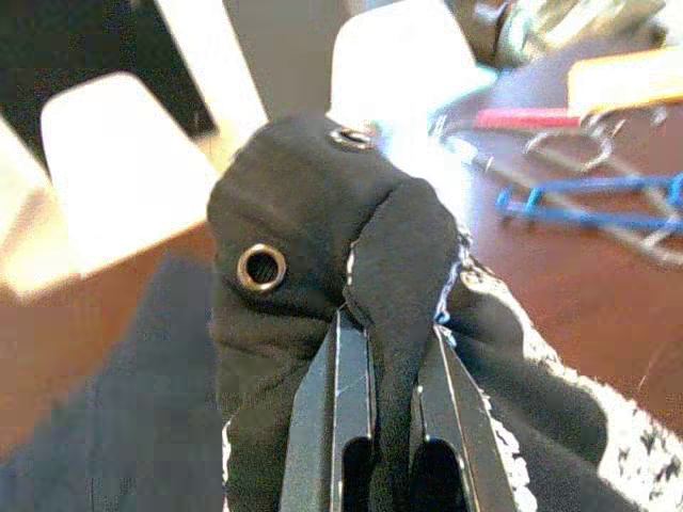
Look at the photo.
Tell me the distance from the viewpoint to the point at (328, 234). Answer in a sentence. The point at (328, 234) lies at roughly 10.4 centimetres from the camera.
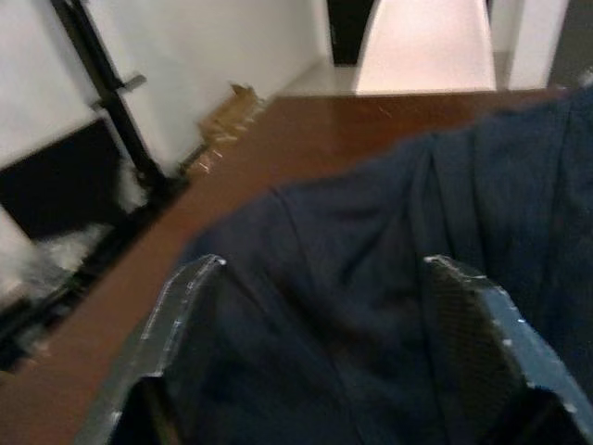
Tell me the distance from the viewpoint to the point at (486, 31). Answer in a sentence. The point at (486, 31) lies at roughly 88.5 centimetres from the camera.
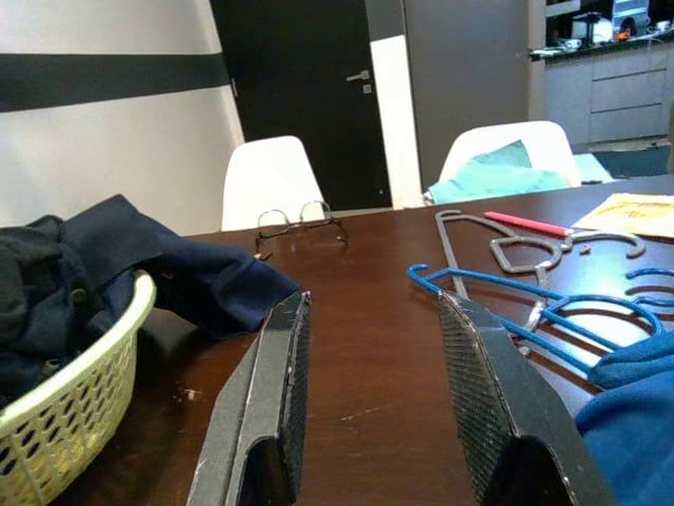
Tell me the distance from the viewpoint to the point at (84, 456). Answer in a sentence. The point at (84, 456) lies at roughly 26.2 centimetres from the camera.
